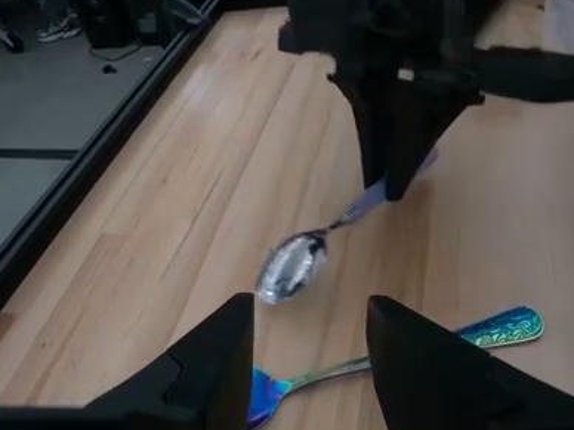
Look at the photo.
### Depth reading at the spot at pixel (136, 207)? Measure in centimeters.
37.8 cm

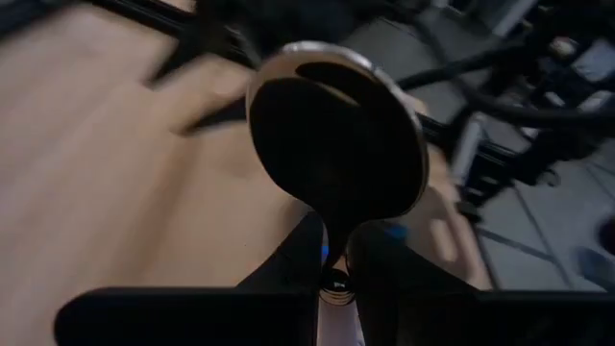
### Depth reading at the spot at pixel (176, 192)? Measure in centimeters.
34.5 cm

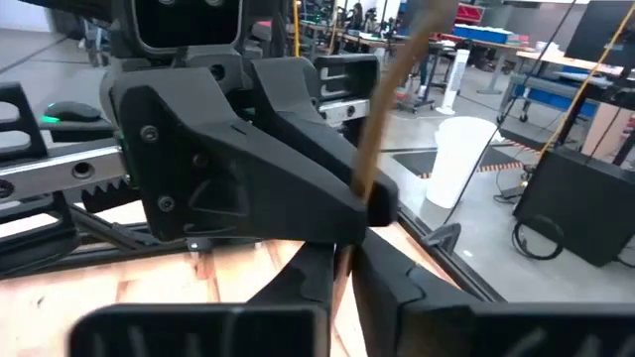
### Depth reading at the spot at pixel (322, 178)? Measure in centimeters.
8.7 cm

